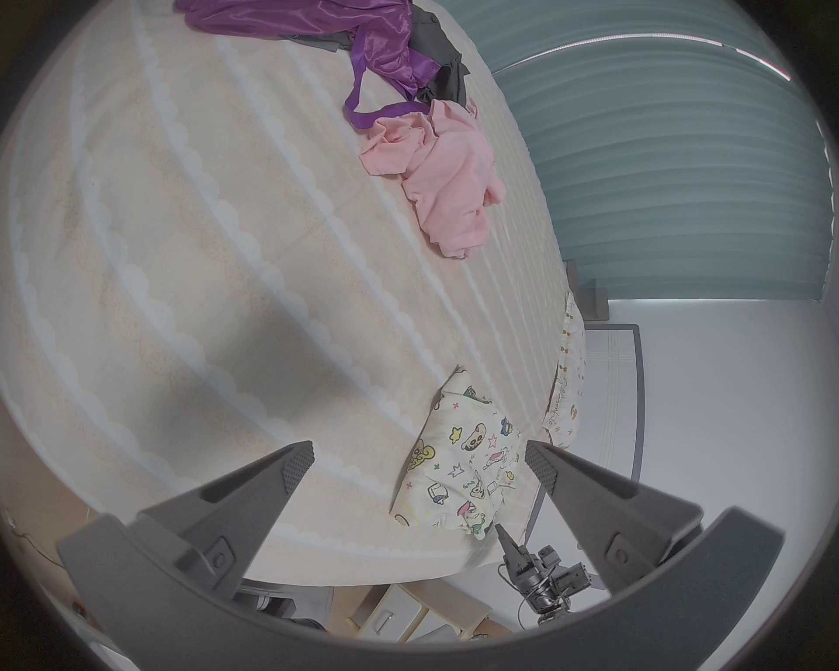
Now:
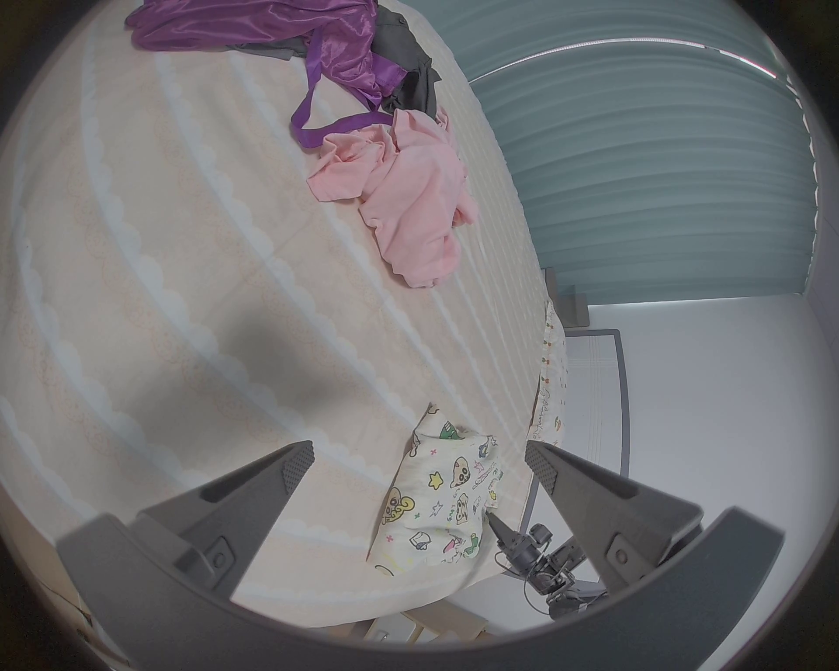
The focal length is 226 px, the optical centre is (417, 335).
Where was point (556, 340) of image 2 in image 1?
[575, 330]
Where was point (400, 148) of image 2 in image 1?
[438, 133]
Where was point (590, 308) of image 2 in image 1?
[610, 302]
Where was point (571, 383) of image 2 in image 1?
[588, 376]
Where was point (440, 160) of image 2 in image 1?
[474, 145]
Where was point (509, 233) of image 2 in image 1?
[532, 221]
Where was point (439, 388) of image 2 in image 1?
[466, 353]
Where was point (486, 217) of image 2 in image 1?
[510, 203]
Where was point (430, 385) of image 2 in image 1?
[459, 348]
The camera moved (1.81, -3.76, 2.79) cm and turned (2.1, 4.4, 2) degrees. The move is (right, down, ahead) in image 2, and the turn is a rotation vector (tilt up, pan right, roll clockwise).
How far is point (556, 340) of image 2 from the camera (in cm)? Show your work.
Same point in image 1: (575, 330)
Lens distortion: too large to triangulate
Depth by eye ~ 99.2 cm
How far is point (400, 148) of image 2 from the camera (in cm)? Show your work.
Same point in image 1: (438, 133)
Lens distortion: too large to triangulate
Depth by eye ~ 20.2 cm
